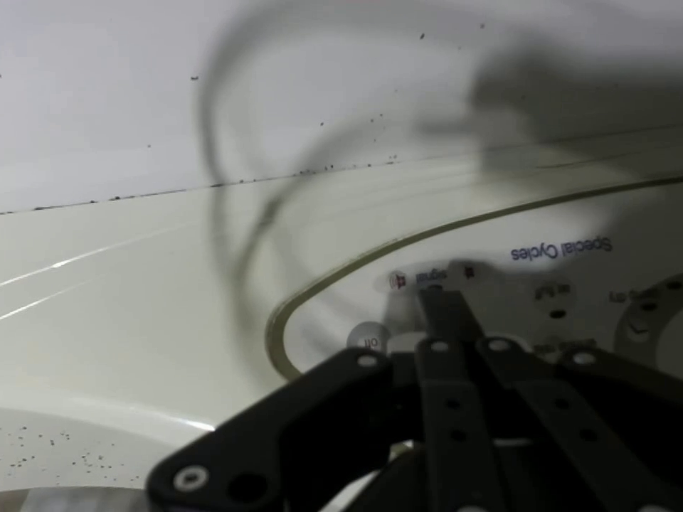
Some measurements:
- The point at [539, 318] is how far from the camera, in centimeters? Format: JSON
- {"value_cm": 20.5}
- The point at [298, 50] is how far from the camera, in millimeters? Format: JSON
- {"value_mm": 192}
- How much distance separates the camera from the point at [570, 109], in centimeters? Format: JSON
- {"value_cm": 21.9}
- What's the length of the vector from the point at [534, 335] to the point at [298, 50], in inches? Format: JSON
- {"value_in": 5.5}
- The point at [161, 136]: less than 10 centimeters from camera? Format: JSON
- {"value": false}
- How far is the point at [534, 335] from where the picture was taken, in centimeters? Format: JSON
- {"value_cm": 20.3}
